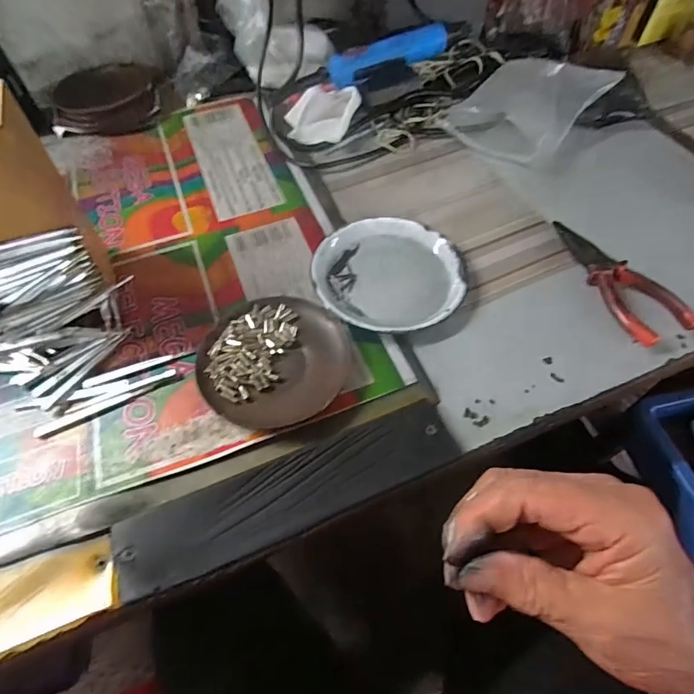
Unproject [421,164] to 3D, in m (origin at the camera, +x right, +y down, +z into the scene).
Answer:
(0.083, -0.204, 0.497)

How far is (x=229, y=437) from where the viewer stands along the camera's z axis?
0.319 m

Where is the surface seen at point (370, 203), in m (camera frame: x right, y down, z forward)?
(0.025, -0.149, 0.465)

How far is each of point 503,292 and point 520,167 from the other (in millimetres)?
180

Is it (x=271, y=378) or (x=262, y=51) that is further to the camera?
(x=262, y=51)

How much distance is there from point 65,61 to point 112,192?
225 mm

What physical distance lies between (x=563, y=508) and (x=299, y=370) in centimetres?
21.6

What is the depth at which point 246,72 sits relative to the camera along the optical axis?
582 mm

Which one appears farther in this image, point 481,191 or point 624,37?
point 624,37

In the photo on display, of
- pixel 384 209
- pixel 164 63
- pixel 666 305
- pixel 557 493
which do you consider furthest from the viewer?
pixel 164 63

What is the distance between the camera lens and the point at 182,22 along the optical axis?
1.883 feet

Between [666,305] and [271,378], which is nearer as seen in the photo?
[271,378]

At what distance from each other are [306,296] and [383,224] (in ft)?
0.349

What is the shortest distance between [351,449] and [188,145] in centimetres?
41.9

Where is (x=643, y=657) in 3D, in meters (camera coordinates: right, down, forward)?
(0.108, 0.113, 0.162)

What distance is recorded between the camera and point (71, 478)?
12.09 inches

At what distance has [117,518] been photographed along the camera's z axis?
29.3 centimetres

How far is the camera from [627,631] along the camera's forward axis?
0.161 meters

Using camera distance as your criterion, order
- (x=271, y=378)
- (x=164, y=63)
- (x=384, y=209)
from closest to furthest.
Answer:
(x=271, y=378) < (x=384, y=209) < (x=164, y=63)

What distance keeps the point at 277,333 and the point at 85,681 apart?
2.696 feet

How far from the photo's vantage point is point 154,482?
0.994ft

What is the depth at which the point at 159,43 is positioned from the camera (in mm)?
570

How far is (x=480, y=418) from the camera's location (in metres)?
0.330
